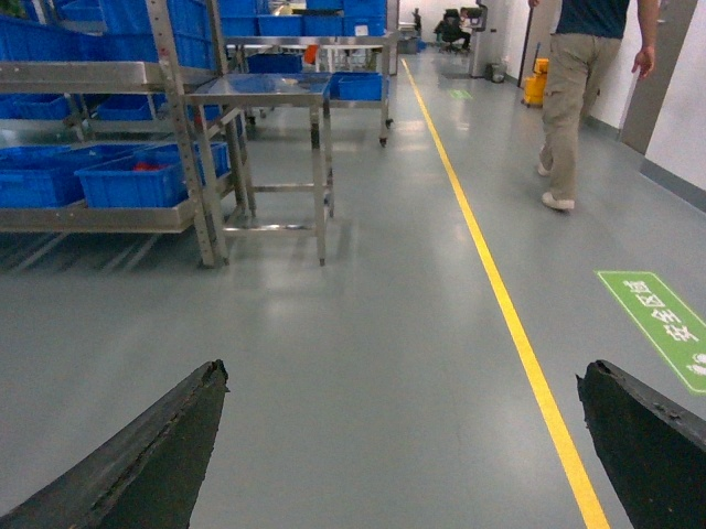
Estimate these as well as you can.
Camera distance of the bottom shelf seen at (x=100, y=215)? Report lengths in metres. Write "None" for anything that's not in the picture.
1.80
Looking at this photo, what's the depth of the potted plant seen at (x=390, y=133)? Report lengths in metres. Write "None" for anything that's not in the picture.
None
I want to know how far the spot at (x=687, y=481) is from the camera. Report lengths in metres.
0.07
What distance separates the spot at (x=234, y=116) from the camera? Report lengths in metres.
2.21
